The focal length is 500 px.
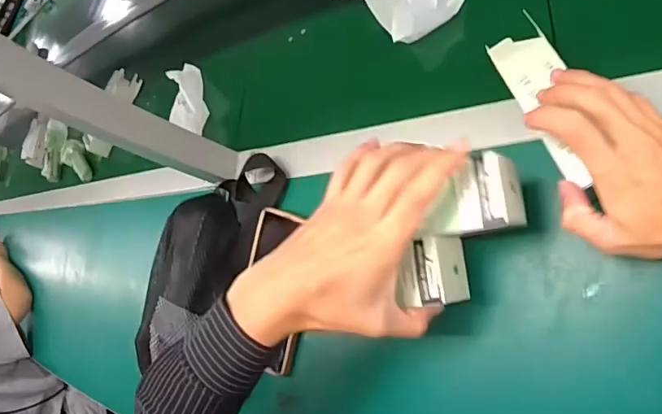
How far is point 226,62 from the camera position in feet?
2.266

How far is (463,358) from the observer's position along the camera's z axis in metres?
0.397

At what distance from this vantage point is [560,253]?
0.356m

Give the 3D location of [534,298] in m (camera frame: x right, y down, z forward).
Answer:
(0.156, 0.077, 0.368)

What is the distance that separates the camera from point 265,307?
0.334 m

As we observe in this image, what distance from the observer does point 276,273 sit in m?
0.340

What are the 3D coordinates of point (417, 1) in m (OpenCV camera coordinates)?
(0.083, -0.206, 0.467)

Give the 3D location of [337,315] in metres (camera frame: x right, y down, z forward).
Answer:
(0.002, 0.071, 0.326)

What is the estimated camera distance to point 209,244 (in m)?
0.520

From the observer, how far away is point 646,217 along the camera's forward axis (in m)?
0.269

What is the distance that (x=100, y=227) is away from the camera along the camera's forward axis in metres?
0.835

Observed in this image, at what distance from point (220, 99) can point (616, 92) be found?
55.4 cm

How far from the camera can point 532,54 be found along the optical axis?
350 millimetres
